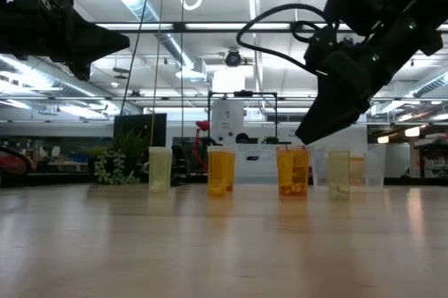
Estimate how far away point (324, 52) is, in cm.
37.0
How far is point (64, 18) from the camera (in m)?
0.378
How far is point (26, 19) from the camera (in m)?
0.325
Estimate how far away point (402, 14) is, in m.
0.362
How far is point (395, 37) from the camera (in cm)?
35.7
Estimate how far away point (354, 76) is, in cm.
29.9
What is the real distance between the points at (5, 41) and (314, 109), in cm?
40.1
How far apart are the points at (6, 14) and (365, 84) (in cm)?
45.4
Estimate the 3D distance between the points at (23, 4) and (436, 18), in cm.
48.9
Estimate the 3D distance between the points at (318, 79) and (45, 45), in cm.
35.9
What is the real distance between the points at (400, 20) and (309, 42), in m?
0.114
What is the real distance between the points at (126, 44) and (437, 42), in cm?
43.2
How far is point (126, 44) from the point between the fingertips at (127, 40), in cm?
0.6
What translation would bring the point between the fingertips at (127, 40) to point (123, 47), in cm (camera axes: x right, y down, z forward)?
-0.6, 0.9, 0.2
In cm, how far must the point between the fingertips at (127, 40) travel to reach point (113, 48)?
2.4
